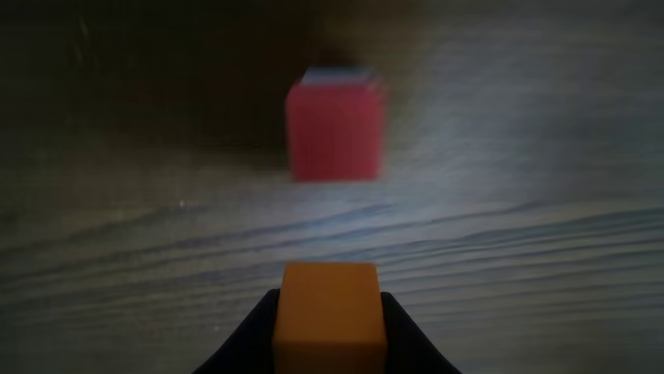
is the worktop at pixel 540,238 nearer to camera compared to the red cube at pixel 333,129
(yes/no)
no
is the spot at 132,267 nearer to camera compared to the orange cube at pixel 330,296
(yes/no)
no
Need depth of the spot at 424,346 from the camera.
2.5 inches
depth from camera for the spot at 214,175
6.1 inches
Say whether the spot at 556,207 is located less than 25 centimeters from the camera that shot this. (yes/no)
yes
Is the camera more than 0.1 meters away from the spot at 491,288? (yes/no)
yes
